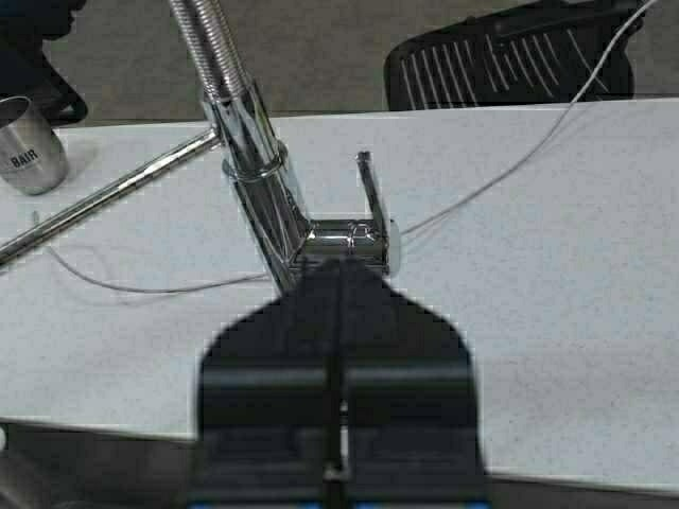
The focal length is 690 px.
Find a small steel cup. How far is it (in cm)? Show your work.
Pixel: (34, 163)
Edges: (34, 106), (34, 194)
Apparent size = 194 - 106 = 88 px
Actual size ~ 10.7 cm
Distance from the camera = focal length * actual size / apparent size = 690 * 10.7 / 88 = 83.9 cm
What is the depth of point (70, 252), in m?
0.741
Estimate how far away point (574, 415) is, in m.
0.506
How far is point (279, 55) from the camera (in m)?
2.558
